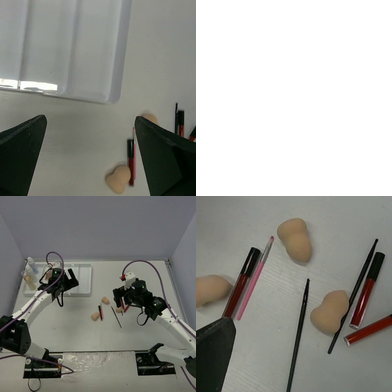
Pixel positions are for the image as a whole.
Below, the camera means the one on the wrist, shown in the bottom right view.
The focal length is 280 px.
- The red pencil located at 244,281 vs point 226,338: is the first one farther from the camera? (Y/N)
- Y
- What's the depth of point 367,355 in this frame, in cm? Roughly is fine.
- 34 centimetres
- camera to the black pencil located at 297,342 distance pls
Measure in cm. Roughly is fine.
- 35 centimetres
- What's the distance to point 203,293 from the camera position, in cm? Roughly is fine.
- 34 centimetres
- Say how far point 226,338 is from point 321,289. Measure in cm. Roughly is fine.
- 23 centimetres
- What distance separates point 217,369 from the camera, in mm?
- 129 millimetres
